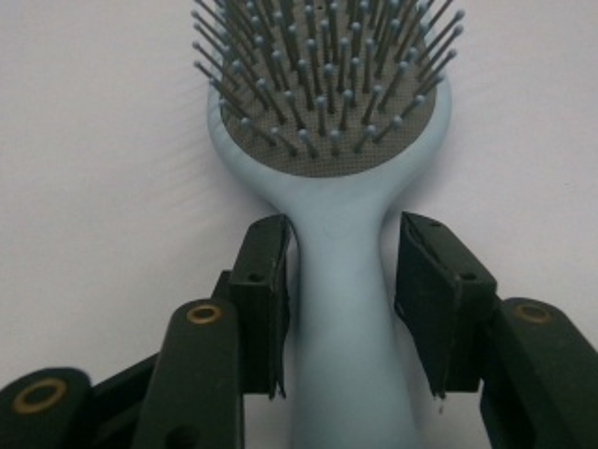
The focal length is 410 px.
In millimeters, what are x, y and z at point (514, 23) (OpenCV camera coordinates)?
(77, -72, 143)

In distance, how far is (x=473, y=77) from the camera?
0.444ft

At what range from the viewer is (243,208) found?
126 mm

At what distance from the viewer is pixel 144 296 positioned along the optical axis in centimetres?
11.8

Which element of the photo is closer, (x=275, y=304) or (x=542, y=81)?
(x=275, y=304)

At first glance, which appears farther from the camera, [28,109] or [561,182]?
[28,109]

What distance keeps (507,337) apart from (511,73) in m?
0.107

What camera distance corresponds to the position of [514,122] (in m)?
0.127

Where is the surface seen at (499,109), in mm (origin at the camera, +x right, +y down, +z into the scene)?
(65, -37, 129)

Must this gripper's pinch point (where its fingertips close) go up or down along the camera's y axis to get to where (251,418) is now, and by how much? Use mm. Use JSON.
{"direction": "down", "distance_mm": 40}

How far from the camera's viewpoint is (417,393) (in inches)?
3.53

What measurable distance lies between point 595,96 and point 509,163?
3.9 cm

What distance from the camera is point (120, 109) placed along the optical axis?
14.7 centimetres

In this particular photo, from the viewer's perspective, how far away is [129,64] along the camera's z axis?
0.510ft

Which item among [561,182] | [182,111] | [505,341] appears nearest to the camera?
[505,341]

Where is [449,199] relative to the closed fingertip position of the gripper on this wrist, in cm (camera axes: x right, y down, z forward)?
(3.4, -1.5, 0.6)

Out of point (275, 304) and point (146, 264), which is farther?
point (146, 264)

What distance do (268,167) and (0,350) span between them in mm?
94

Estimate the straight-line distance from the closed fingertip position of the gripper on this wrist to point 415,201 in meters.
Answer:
0.028

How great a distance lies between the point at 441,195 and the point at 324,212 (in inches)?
1.82

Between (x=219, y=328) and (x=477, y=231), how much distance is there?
82mm

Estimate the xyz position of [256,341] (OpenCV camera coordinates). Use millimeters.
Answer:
(-7, 21, 72)

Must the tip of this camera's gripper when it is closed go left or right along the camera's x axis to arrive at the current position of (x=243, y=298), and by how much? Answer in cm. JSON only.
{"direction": "left", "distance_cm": 2.0}

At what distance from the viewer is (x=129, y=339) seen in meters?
0.113

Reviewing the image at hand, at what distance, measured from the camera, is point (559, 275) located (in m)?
0.107

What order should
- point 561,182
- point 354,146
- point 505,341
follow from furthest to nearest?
1. point 561,182
2. point 354,146
3. point 505,341

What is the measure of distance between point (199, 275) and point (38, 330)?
0.160ft
